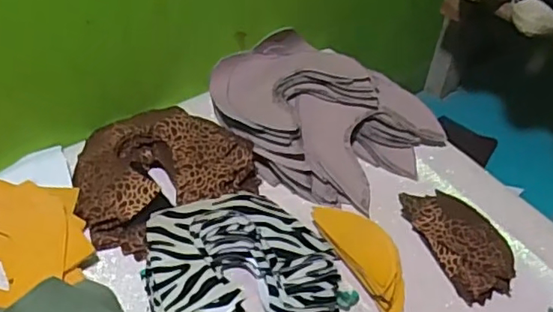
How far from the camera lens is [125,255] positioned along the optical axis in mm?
586

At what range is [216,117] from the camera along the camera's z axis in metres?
0.73

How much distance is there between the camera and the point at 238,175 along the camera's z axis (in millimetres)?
649

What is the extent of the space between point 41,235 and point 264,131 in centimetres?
25.5

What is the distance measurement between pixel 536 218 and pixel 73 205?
1.625 ft

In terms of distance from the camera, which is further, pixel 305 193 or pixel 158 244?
pixel 305 193

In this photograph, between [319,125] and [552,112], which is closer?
[319,125]

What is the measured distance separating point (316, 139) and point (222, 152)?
0.11 m

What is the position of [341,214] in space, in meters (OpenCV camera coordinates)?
(0.069, 0.062, 0.618)

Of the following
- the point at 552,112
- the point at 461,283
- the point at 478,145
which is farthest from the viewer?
the point at 552,112

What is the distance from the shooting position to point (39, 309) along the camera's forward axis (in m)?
0.49

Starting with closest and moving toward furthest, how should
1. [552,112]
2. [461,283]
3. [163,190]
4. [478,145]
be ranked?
1. [461,283]
2. [163,190]
3. [478,145]
4. [552,112]

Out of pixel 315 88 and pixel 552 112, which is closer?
pixel 315 88

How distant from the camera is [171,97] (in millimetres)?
745

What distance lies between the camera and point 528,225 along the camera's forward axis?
634mm

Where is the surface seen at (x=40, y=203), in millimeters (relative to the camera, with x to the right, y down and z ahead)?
(-241, 49, 594)

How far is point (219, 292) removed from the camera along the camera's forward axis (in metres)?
0.50

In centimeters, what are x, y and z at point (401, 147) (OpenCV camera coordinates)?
(15.1, -1.0, 70.3)

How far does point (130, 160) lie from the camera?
0.66 meters

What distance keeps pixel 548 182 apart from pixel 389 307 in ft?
1.39

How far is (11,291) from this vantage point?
1.775ft

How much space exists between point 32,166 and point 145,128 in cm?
12.9

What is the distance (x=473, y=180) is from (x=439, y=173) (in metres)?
0.04
